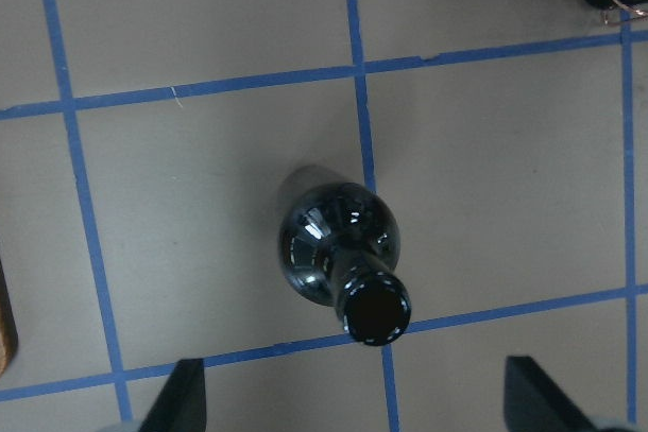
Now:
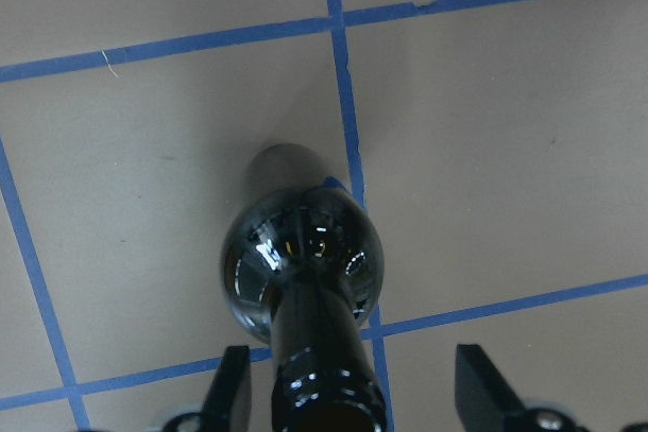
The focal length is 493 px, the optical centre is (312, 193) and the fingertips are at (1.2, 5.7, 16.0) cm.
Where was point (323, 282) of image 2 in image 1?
[359, 244]
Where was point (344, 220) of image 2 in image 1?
[372, 207]
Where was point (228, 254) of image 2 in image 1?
[284, 235]
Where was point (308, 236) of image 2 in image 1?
[345, 214]
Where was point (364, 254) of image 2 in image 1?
[387, 237]
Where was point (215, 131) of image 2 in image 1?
[257, 153]
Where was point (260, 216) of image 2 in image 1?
[306, 206]
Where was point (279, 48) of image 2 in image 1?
[312, 88]
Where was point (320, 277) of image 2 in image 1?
[356, 240]
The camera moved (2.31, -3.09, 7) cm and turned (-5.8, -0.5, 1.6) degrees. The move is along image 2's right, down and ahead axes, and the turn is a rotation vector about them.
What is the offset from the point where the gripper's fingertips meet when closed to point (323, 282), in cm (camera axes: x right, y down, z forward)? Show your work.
Match in image 1: (359, 244)
Lens distortion: small
Without the rotation = (359, 244) rotated by (5.8, 0.5, -1.6) degrees = (364, 193)
Parallax in y = 193 - 282 = -89 px
Pixels from centre = 193 - 193 = 0 px
Depth = (focal length * move down - pixels from centre * move ahead) / parallax = (493 * (-3.09) - 0 * 7) / (-89) = (-1523.37 - 0) / (-89) = -1523.37 / (-89) = 17.1 cm
Right of the camera = (x - centre x) * depth / focal length = (323 - 312) * 17.1 / 493 = 0.4 cm
Down from the camera = (y - centre y) * depth / focal length = (282 - 193) * 17.1 / 493 = 3.1 cm
From the fingertips = (right, down, depth) - fingertips = (0.4, 3.1, 17.1) - (1.2, 5.7, 16.0) = (-0.8, -2.6, 1.1) cm
Between the fingers? no
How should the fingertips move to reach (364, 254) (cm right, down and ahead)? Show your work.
Match in image 1: (387, 237)
Lens distortion: small
Without the rotation = (387, 237) rotated by (5.8, 0.5, -1.6) degrees = (392, 185)
Parallax in y = 185 - 254 = -69 px
Pixels from centre = 185 - 193 = -8 px
Depth = (focal length * move down - pixels from centre * move ahead) / parallax = (493 * (-3.09) - (-8) * 7) / (-69) = (-1523.37 - (-56)) / (-69) = -1467.37 / (-69) = 21.3 cm
Right of the camera = (x - centre x) * depth / focal length = (364 - 312) * 21.3 / 493 = 2.2 cm
Down from the camera = (y - centre y) * depth / focal length = (254 - 193) * 21.3 / 493 = 2.6 cm
From the fingertips = (right, down, depth) - fingertips = (2.2, 2.6, 21.3) - (1.2, 5.7, 16.0) = (1.0, -3.1, 5.3) cm
Between the fingers? no
